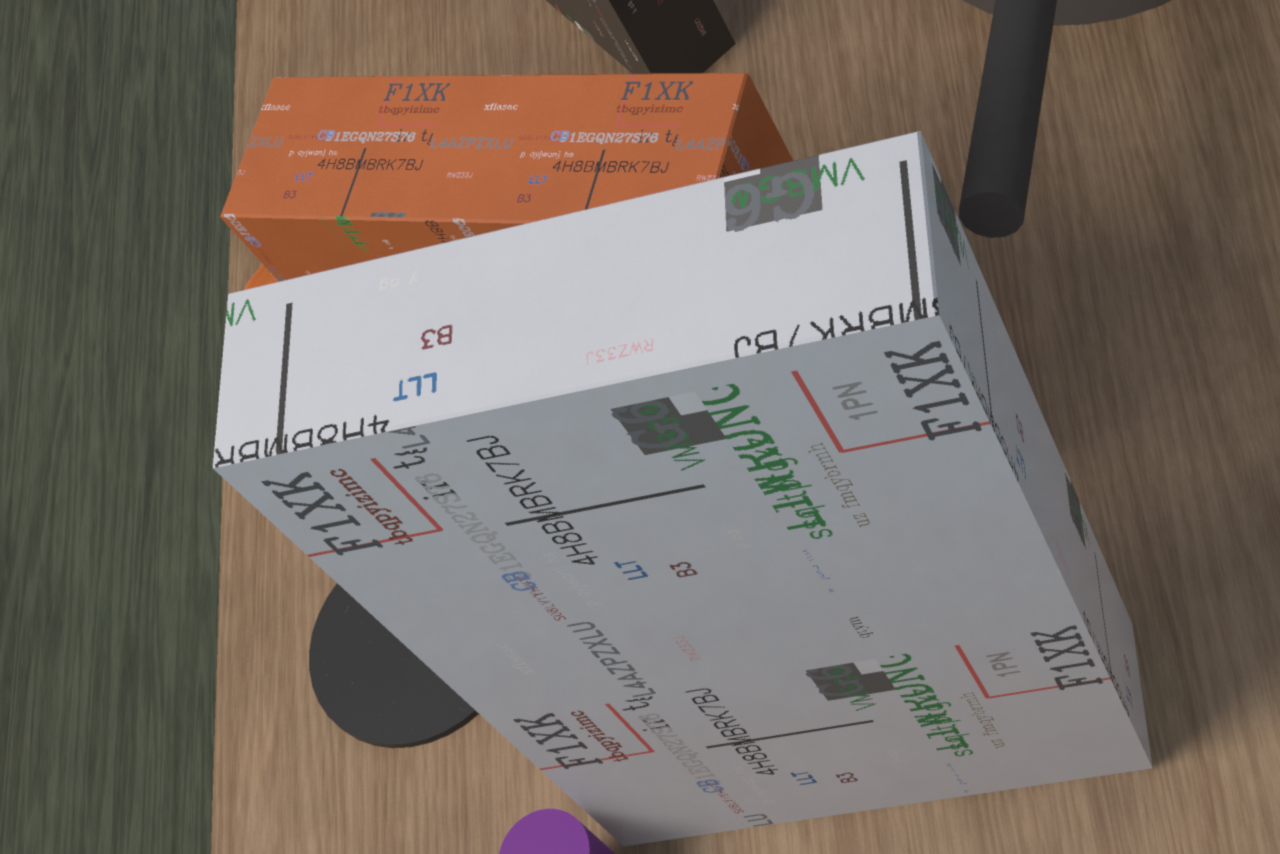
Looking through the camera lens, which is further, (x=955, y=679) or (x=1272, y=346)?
(x=1272, y=346)

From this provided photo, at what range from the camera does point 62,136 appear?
5.460ft

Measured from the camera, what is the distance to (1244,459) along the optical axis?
81.3cm

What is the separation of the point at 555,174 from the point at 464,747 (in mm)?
263

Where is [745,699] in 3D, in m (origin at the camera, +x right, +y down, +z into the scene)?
(0.033, 0.085, 0.715)

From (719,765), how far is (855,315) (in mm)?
265

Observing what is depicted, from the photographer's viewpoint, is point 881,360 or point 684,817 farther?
point 684,817

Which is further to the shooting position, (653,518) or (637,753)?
(637,753)

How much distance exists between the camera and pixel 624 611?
2.167 feet

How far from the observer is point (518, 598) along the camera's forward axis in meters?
0.652

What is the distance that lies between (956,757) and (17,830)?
80.9cm

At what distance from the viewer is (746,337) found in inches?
21.45

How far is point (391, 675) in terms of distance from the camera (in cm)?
89.2

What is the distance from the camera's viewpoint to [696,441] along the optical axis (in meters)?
0.578

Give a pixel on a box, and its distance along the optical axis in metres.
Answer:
(702, 497), 0.603 metres

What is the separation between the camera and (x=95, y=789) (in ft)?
4.889

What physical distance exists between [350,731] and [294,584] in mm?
78

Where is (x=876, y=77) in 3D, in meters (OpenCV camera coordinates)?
(0.099, -0.146, 0.955)
